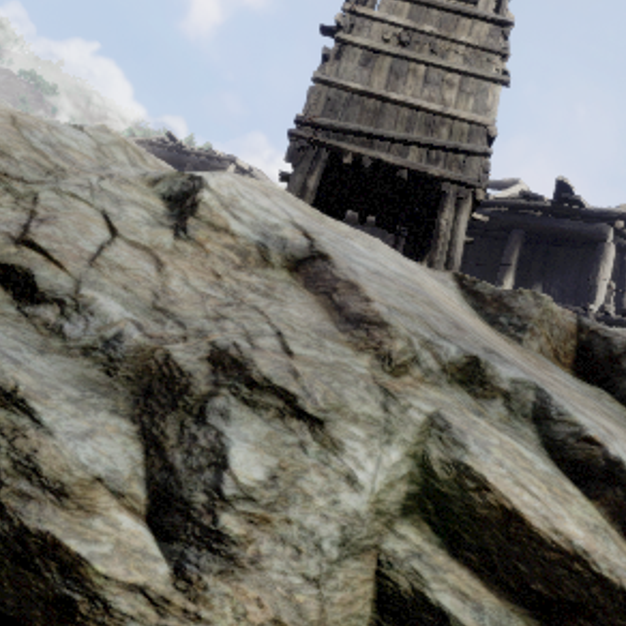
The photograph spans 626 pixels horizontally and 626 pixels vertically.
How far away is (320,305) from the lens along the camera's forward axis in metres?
4.65

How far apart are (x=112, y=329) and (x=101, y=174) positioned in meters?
1.72

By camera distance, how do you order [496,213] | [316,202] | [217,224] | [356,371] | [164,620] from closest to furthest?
[164,620]
[356,371]
[217,224]
[316,202]
[496,213]

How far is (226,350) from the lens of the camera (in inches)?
150

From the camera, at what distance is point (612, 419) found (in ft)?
18.1

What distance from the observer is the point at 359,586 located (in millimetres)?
3823

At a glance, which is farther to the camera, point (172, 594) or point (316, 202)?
point (316, 202)

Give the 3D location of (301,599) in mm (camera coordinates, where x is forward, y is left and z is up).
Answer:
(3492, 57, -1251)

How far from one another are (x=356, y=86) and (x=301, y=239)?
344 inches

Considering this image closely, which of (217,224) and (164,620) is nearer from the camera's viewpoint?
(164,620)

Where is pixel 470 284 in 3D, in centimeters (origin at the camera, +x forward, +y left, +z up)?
(715, -161, 35)

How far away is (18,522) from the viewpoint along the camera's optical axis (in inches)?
125

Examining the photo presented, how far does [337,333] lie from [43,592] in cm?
206

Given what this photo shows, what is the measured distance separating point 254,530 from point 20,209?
8.20 ft

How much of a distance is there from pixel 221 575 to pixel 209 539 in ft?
0.56

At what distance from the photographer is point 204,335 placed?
13.0 feet

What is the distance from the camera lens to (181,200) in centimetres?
511

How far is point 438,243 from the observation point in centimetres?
1232

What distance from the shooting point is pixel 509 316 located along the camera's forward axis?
6716mm

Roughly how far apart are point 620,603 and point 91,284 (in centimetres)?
324

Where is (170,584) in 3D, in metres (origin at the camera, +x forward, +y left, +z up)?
(3.30, 0.62, -1.13)

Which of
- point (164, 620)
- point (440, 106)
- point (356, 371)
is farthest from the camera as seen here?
point (440, 106)
